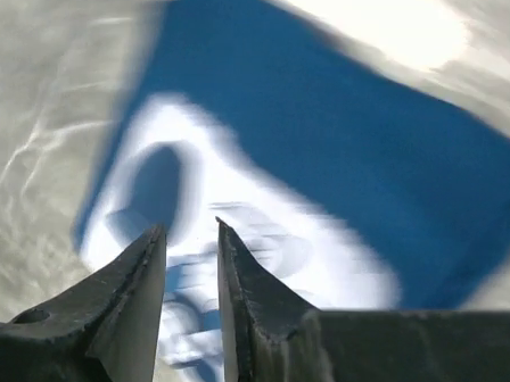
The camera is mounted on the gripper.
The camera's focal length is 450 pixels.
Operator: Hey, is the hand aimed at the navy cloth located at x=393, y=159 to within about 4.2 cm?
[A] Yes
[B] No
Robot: [B]
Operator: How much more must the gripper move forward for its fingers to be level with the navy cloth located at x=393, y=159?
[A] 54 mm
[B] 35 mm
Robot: [A]
